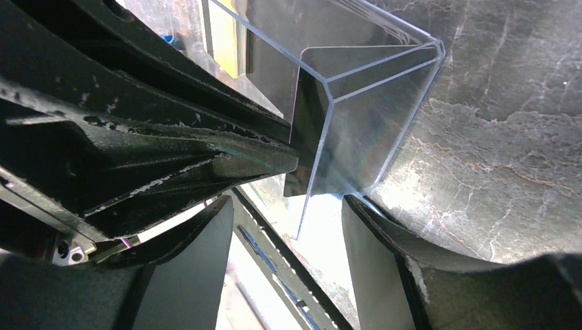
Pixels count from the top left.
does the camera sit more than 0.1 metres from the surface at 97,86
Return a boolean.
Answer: False
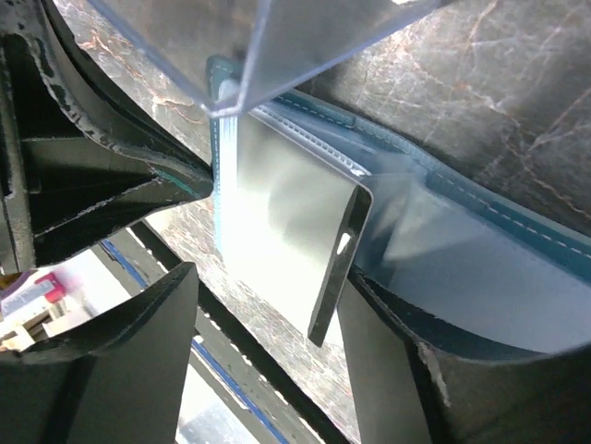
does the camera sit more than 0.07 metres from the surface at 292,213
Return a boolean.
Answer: True
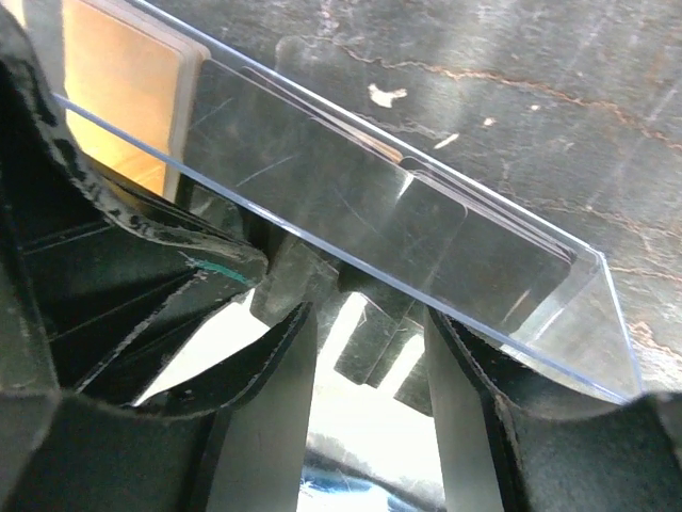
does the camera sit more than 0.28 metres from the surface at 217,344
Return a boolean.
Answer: False
